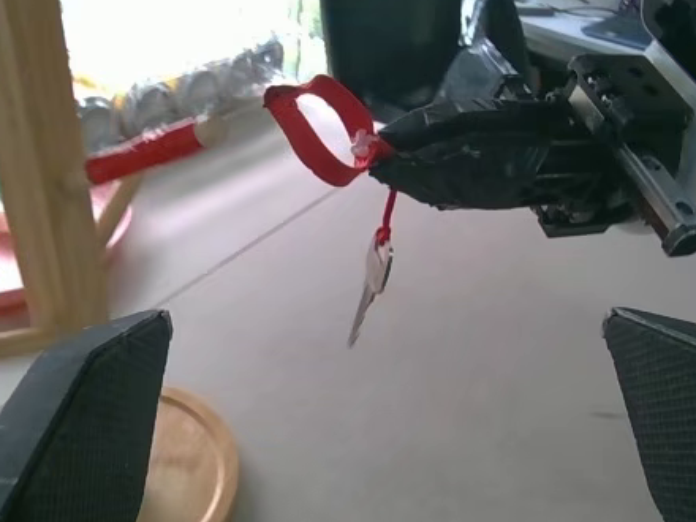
> Give me the range from the camera to the surface at (584,179).
About 22.3 centimeters
> Which of the surface at (122,121) and the surface at (680,499) is at the greater distance from the camera?
The surface at (122,121)
> Can you tell how far the surface at (622,320) is from the camera?
About 9.8 centimeters
> Estimate depth: the surface at (666,408).
About 8.4 centimeters
> Please compute the straight-line distance between the surface at (680,499) and the surface at (584,179).
About 16.0 centimeters
> please estimate depth for the surface at (108,473)
About 7.3 centimeters
> Is the surface at (669,412) in excess of 11 centimeters from the lens?
No
> How far does the surface at (622,320) sit from the surface at (666,408)?
About 1.7 centimeters
